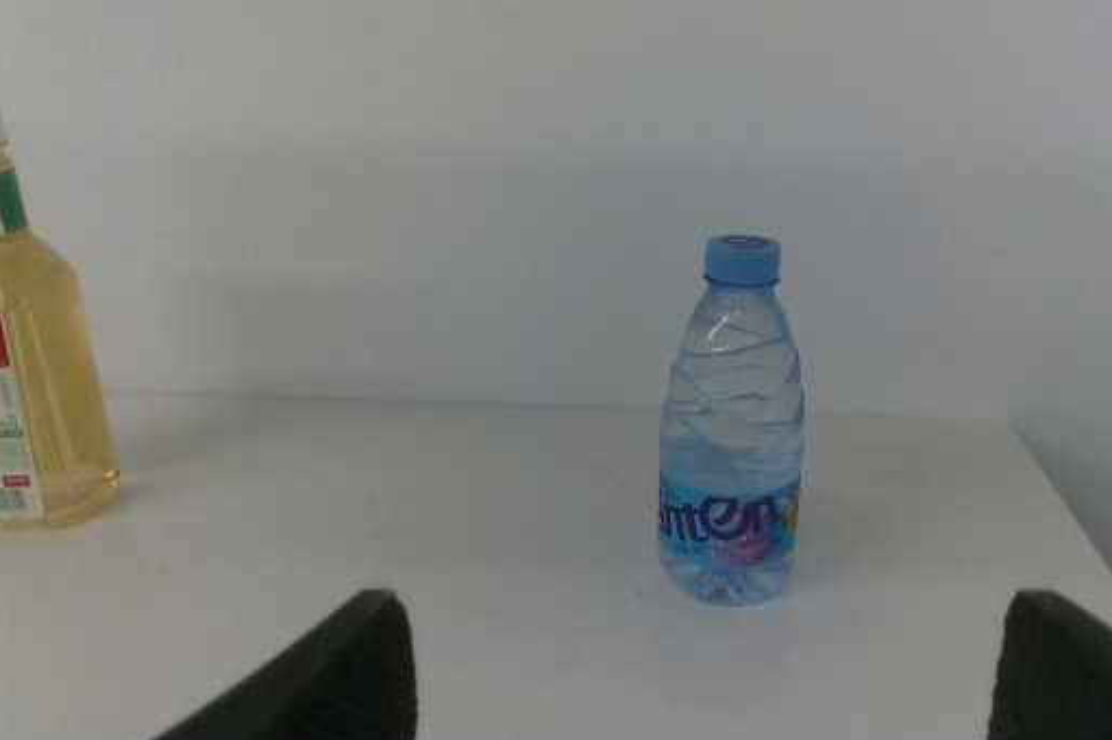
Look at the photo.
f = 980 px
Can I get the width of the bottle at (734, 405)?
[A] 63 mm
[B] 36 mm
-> A
